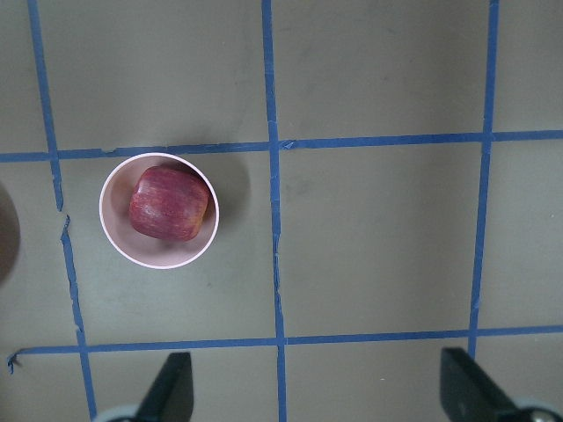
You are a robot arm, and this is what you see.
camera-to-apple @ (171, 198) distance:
399 mm
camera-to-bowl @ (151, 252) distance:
433 mm
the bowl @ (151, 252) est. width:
117 mm
